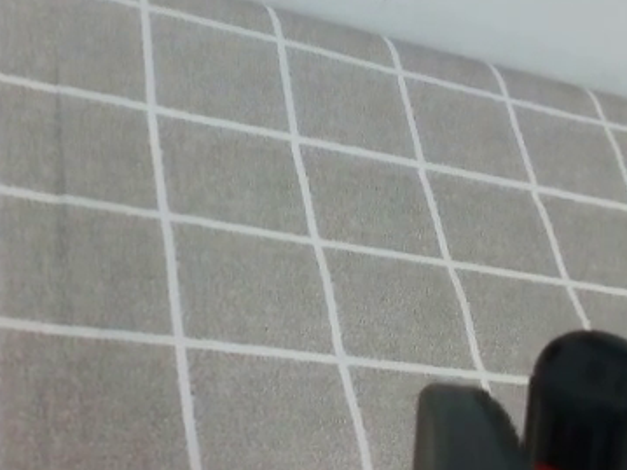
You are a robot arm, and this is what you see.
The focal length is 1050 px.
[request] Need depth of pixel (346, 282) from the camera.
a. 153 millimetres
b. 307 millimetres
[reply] b
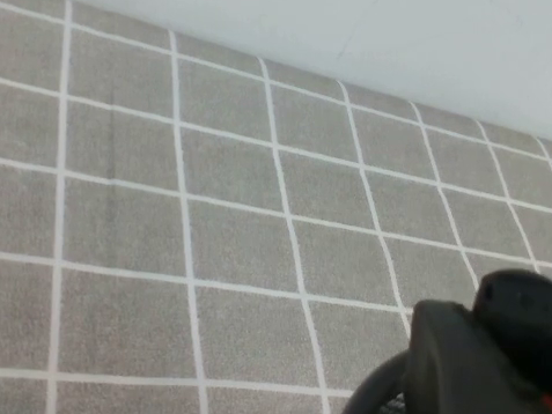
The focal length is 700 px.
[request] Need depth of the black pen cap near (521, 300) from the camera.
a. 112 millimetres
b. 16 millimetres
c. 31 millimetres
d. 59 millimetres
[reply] a
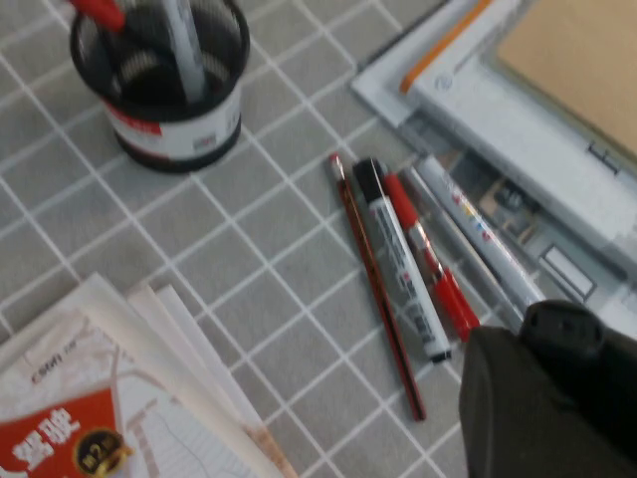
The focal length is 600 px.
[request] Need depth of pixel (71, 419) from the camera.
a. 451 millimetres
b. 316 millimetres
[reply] b
